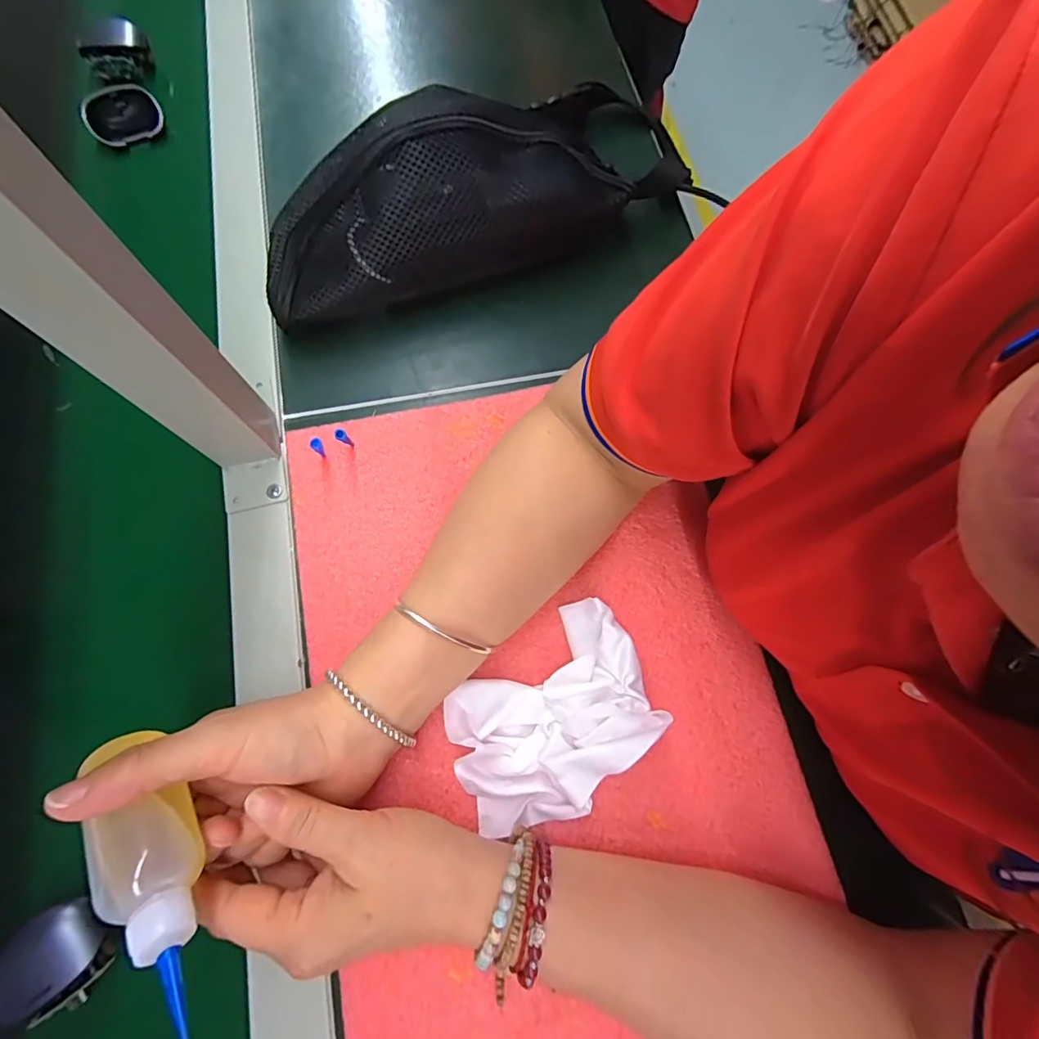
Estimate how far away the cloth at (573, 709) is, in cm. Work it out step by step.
Edge pixels: (463, 788), (636, 652)
Actual span ≈ 12.4 cm
Span in the image = √((636 − 463)² + (788 − 652)²) = 220 px
Focal length ≈ 490 px
Depth = focal length × actual span / span in the image = 490 × 12.4 / 220 = 27.6 cm
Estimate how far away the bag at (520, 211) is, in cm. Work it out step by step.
Edge pixels: (277, 325), (722, 196)
Actual span ≈ 34.3 cm
Span in the image = √((722 − 277)² + (325 − 196)²) = 463 px
Depth = focal length × actual span / span in the image = 490 × 34.3 / 463 = 36.3 cm
